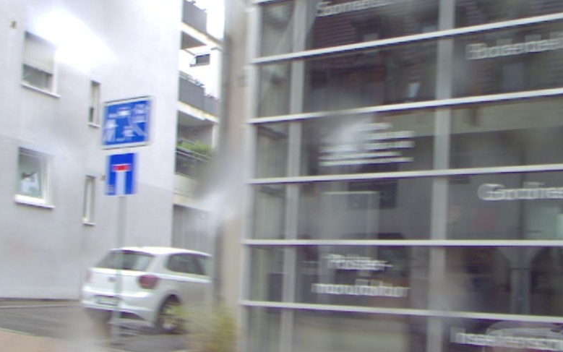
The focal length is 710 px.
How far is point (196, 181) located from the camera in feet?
84.8

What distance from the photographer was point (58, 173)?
60.0 feet

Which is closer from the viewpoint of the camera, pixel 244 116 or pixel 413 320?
pixel 413 320

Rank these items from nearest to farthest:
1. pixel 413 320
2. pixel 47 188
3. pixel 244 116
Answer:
1. pixel 413 320
2. pixel 244 116
3. pixel 47 188

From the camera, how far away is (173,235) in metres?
24.5

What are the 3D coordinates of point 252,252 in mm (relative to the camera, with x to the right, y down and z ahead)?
(-352, 894, 8567)

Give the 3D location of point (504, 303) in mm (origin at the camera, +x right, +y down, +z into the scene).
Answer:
(3282, 1803, 10424)

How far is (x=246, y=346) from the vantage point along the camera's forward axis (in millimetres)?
8469

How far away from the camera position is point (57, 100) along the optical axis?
18436 mm

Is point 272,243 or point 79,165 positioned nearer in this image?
point 272,243

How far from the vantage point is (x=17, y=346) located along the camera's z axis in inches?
354

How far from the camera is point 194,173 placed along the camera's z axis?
26249 mm

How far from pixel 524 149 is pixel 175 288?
6016 mm

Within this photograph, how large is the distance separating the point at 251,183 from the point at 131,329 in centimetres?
506

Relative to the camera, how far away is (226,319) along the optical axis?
884cm

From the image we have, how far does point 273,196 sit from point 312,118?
1.44 meters

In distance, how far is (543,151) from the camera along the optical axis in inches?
428

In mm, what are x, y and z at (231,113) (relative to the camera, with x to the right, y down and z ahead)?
(-704, -809, 10126)

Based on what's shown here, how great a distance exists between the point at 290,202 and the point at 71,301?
10620 millimetres

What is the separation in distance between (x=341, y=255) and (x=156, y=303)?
428 cm

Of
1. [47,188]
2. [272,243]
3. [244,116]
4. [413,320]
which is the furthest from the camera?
[47,188]

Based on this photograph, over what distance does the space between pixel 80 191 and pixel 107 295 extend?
24.6ft
